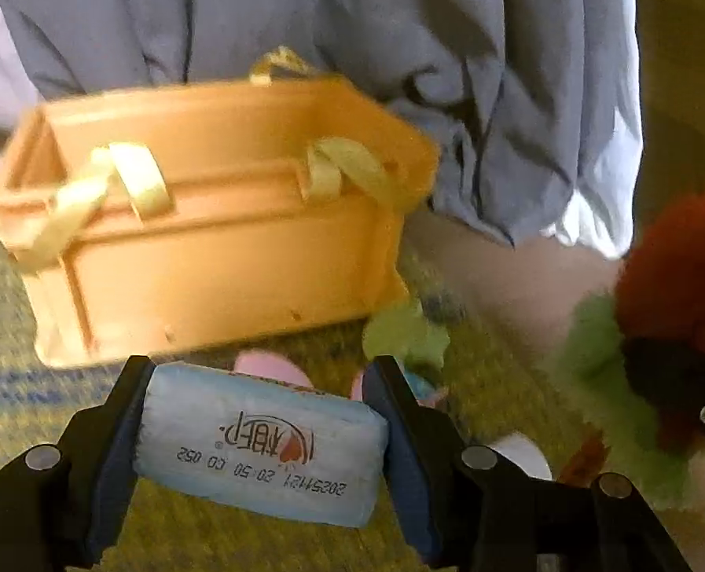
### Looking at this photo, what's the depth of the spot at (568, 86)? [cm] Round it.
around 40 cm

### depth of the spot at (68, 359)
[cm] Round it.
around 29 cm

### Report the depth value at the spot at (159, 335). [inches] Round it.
around 13 in

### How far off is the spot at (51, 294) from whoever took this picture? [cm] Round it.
around 26 cm

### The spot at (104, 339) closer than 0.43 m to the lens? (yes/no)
yes

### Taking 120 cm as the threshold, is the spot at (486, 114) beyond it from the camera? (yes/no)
no

